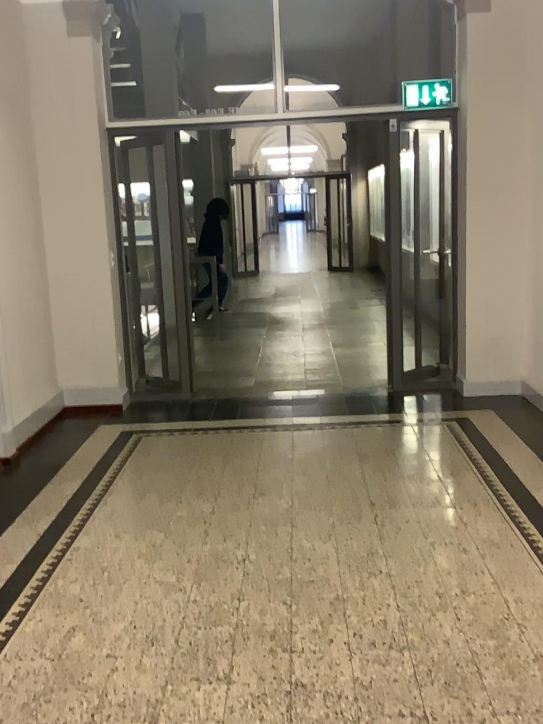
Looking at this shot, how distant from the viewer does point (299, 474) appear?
4938mm

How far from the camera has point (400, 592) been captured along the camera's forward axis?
3.48 metres

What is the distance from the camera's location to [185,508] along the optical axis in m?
4.48

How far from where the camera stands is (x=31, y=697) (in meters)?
2.84

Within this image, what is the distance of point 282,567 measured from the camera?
12.3ft

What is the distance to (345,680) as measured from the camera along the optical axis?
9.35ft

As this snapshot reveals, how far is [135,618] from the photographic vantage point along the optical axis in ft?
11.0

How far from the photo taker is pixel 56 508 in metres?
4.56

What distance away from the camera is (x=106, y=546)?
405cm
